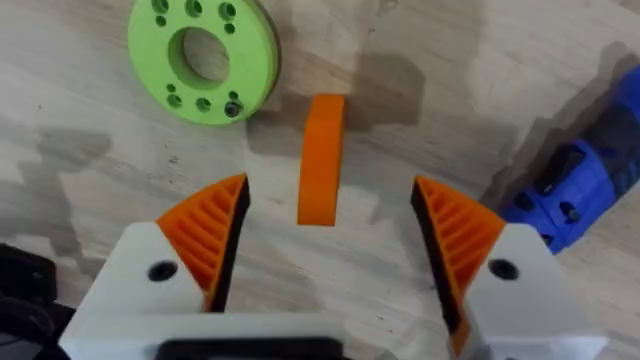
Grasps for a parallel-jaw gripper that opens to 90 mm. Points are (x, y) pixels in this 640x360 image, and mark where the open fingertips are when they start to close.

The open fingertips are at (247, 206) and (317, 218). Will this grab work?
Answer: No

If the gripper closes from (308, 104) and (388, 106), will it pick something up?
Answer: No

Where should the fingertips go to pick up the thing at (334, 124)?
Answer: [[284, 160], [358, 163]]

